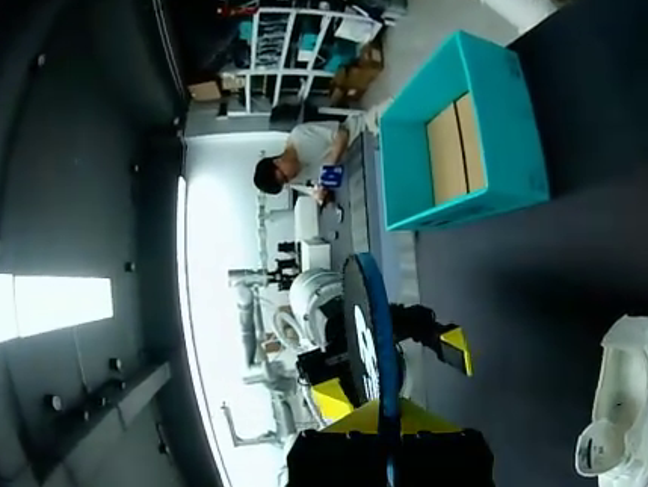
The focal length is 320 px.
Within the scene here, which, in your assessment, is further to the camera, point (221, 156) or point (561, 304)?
point (221, 156)

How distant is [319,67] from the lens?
12.566 feet

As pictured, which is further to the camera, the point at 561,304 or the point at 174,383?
the point at 174,383

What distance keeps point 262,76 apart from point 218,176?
1.63 metres

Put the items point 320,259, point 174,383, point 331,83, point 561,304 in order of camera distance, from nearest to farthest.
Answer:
point 561,304 → point 320,259 → point 331,83 → point 174,383

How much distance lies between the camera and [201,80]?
4.00m

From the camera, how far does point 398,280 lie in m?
1.01

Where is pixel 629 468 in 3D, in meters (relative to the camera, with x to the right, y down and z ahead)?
(0.323, 0.243, 0.154)

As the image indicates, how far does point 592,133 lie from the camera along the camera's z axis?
31.2 cm

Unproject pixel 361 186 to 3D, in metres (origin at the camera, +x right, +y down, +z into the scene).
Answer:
(0.162, -0.253, 1.393)

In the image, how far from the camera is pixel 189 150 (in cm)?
473.5

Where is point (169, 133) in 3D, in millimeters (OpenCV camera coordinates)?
(-2609, -1832, 4607)

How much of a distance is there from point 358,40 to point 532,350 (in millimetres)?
3626

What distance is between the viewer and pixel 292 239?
4.24 m

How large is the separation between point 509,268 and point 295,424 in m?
1.74

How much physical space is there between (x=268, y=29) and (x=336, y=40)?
3.004 feet

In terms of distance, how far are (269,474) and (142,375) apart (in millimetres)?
2723

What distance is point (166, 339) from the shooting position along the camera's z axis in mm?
4387

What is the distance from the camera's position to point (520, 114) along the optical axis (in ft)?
1.35

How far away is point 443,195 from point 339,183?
1055 millimetres

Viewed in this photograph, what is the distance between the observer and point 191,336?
4434 mm

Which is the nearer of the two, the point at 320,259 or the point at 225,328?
the point at 320,259

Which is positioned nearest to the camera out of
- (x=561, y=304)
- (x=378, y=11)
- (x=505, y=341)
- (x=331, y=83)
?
(x=561, y=304)
